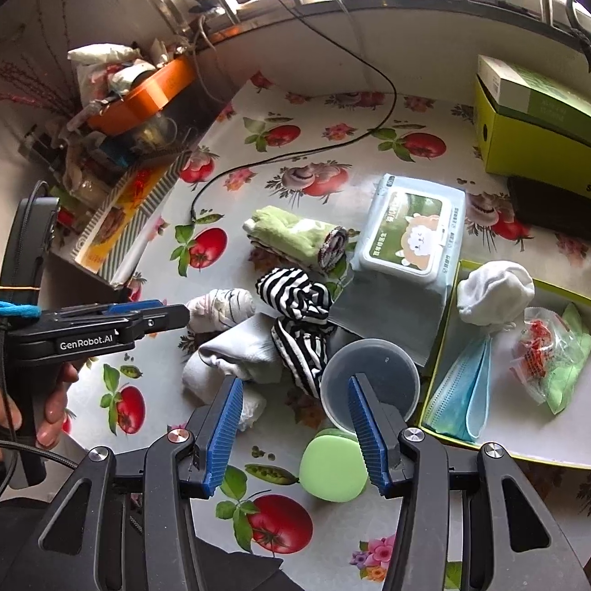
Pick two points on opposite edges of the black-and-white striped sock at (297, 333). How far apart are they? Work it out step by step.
Physical span ≈ 5.3 cm
Edge pixels: (273, 341), (331, 322)
Span in pixels = sqrt((331 - 273)^2 + (341 - 322)^2) = 61 px
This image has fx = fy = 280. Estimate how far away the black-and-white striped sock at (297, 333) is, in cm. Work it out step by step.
Distance from the camera = focal length * physical span / span in pixels = 280 * 5.3 / 61 = 24.3 cm
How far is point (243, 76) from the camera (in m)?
0.449
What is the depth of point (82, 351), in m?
0.126
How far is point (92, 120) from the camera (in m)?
0.427
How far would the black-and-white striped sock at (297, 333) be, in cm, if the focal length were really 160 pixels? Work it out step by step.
Distance from the camera = focal length * physical span / span in pixels = 160 * 5.3 / 61 = 13.9 cm
